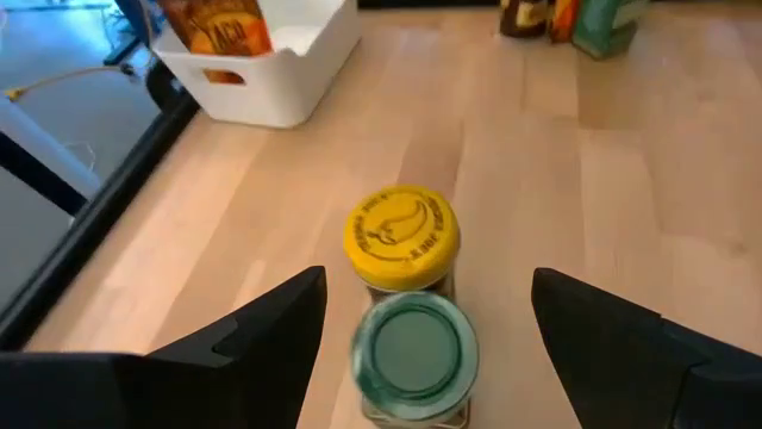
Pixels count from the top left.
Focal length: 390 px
The green-lidded jar @ column 414, row 349 is at a depth of 13.2 cm.
The distance from the camera to the small round yellow-lidded jar @ column 400, row 236 is 15.7 cm.
With respect to the gripper tips, the lateral displacement of the small round yellow-lidded jar @ column 400, row 236 is 0.4 cm left.
The vertical component of the green-lidded jar @ column 414, row 349's offset from the gripper axis, in the wrist image, is 3.2 cm down.
